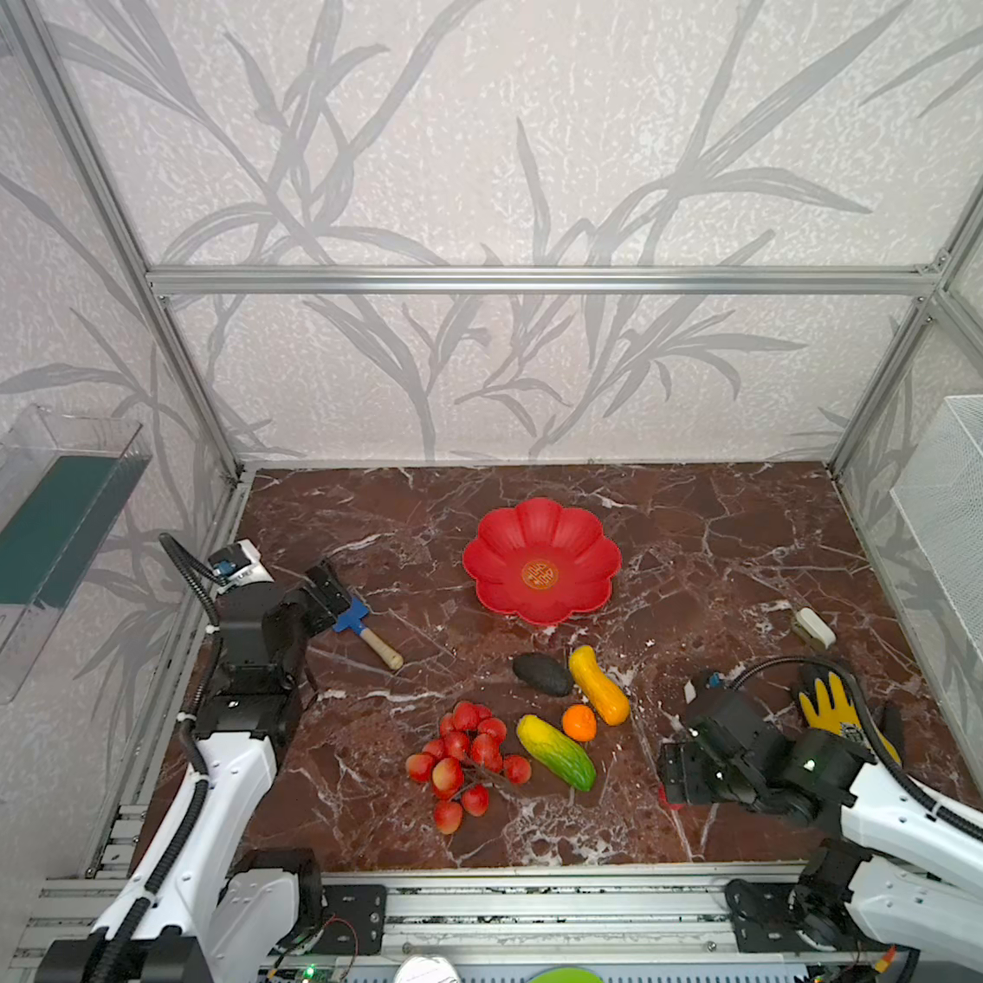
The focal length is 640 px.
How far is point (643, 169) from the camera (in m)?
0.868
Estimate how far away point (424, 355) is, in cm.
109.4
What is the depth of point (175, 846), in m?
0.466
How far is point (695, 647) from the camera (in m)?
0.995
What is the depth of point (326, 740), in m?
0.899
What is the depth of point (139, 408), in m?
0.987
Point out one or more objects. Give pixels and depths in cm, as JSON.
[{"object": "red fake grape bunch", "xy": [461, 766], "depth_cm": 81.5}, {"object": "dark fake avocado", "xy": [552, 677], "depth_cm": 91.1}, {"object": "yellow orange fake squash", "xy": [612, 702], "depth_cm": 90.0}, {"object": "small fake orange", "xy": [579, 721], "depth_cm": 87.5}, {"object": "green yellow fake mango", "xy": [559, 753], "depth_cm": 84.5}, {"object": "red flower-shaped fruit bowl", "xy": [541, 561], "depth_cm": 110.4}]
